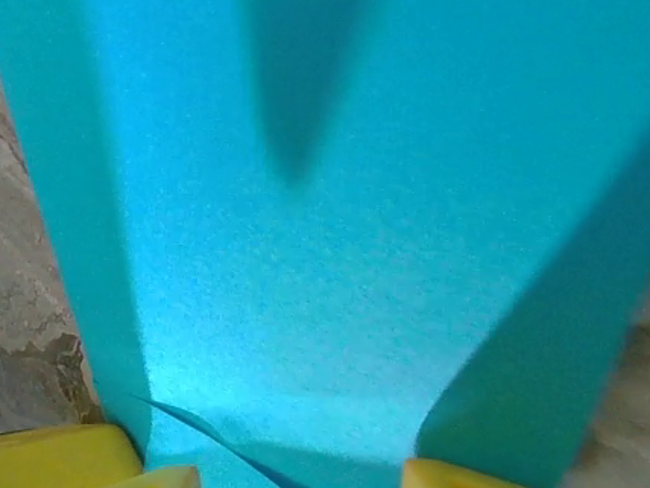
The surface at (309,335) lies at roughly 10 centimetres from the camera.
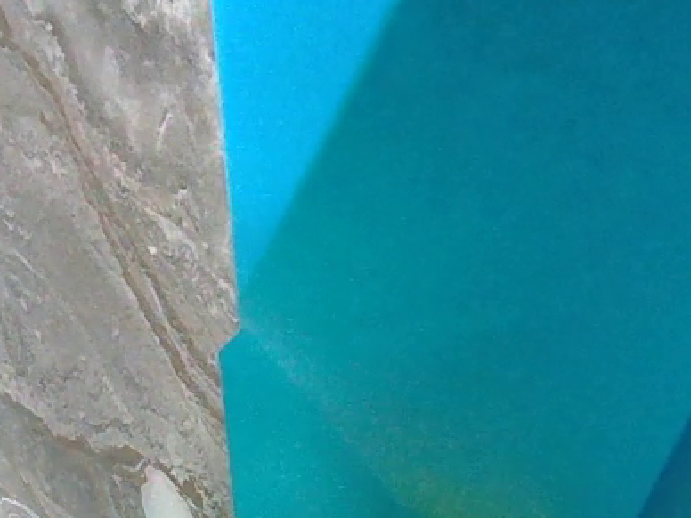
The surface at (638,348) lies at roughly 6 centimetres from the camera.
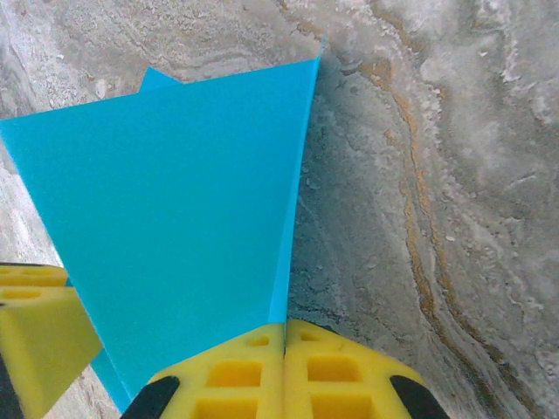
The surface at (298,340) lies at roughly 8 centimetres from the camera.
